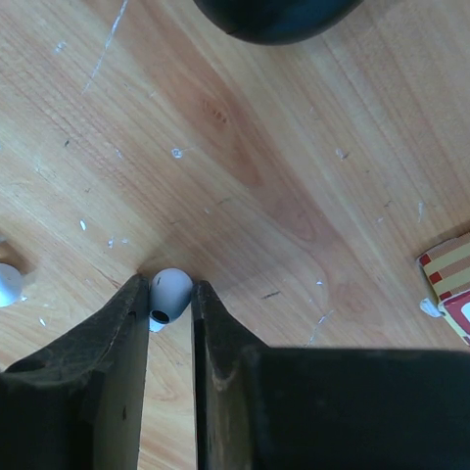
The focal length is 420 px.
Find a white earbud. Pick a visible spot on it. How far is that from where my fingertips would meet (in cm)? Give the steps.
Where the fingertips would meet: pixel (169, 283), depth: about 14.9 cm
White earbud: pixel (171, 284), depth: about 14.2 cm
Ahead = object depth - fingertip depth = 14.2 - 14.9 = -0.7 cm
Right of the fingertips: about 0.1 cm
Down from the fingertips: about 0.0 cm
Total distance = sqrt(ahead^2 + right^2 + down^2) = sqrt((-0.7)^2 + 0.1^2 + 0.0^2) = 0.7 cm
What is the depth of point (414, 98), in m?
0.10
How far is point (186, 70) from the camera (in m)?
0.10
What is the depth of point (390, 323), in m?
0.16
